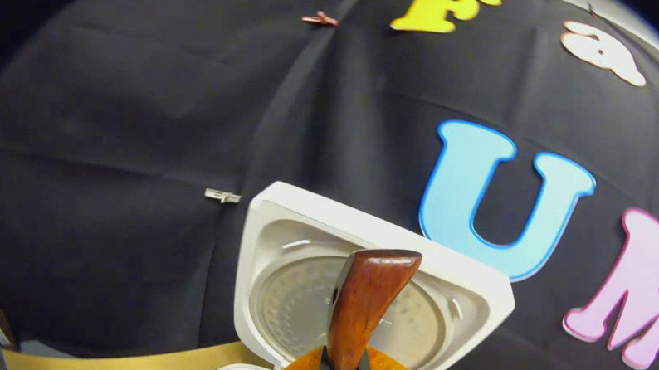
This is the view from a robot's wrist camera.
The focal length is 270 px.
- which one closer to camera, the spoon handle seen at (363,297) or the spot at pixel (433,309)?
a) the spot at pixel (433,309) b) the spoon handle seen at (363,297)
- b) the spoon handle seen at (363,297)
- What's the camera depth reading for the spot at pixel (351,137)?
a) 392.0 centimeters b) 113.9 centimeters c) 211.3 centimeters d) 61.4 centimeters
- d) 61.4 centimeters
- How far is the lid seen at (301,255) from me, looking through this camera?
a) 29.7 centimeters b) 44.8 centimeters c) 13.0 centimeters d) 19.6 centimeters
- d) 19.6 centimeters
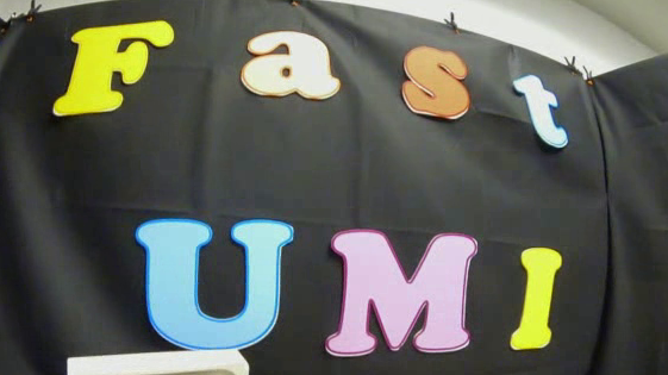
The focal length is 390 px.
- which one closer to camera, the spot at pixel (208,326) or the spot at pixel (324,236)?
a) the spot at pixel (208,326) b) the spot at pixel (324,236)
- a) the spot at pixel (208,326)
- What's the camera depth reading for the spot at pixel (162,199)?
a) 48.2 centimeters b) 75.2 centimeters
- b) 75.2 centimeters
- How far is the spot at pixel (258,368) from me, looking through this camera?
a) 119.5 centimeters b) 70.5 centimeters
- b) 70.5 centimeters
